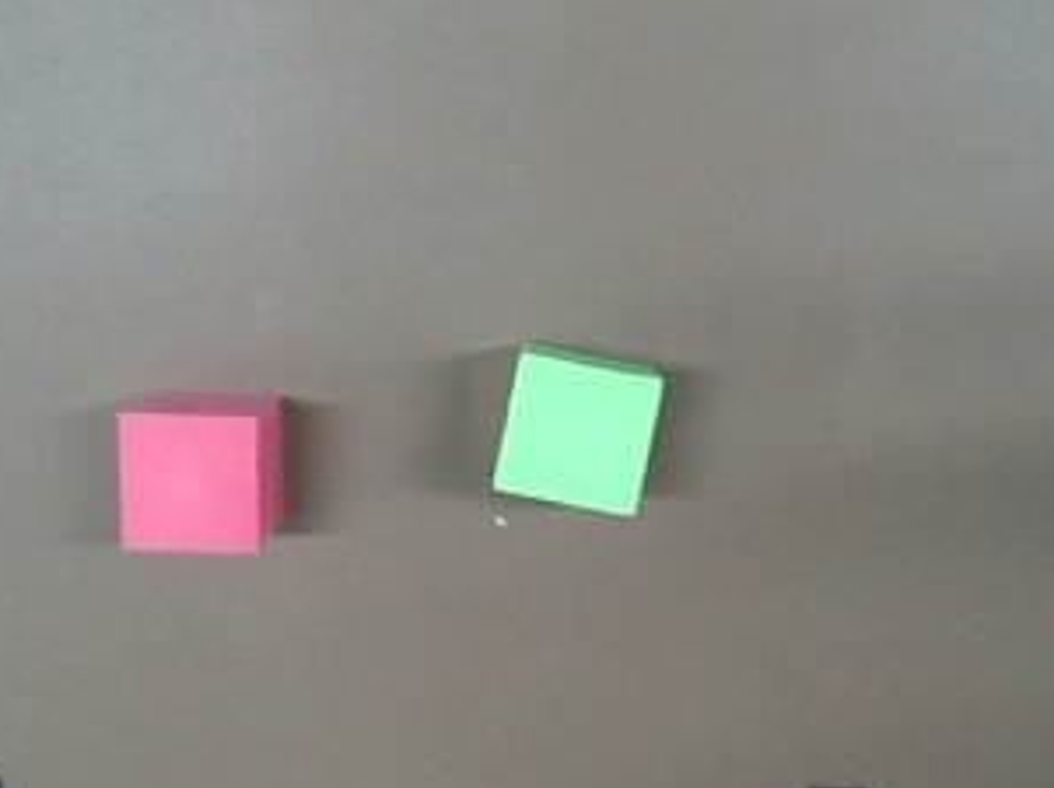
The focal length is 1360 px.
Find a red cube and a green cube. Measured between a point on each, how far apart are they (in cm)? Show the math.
Red cube: pixel (201, 474), depth ≈ 57.0 cm
Green cube: pixel (579, 432), depth ≈ 56.4 cm
Difference in the image plane ≈ 15.9 cm
Depth difference = 57.0 - 56.4 = 0.6 cm
Straight-line distance = √(difference in the image plane² + depth difference²) = √(15.9² + 0.6²) = 15.9 cm
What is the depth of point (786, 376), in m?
0.62
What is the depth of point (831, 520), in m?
0.63
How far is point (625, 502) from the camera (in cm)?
56.7
